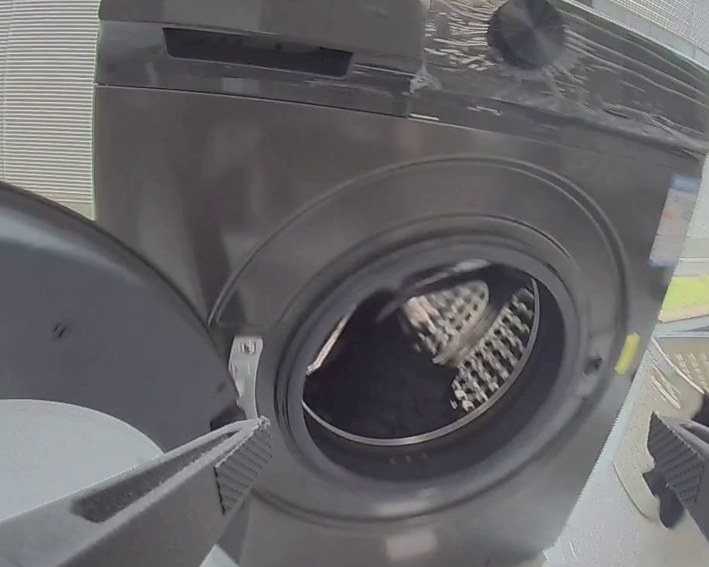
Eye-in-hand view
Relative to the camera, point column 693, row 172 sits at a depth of 0.330 m.
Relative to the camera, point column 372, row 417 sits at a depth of 0.533 m.
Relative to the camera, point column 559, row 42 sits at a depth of 0.248 m.
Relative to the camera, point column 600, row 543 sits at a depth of 0.640 m.
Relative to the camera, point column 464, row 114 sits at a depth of 0.267 m.
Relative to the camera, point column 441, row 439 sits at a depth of 0.516 m.
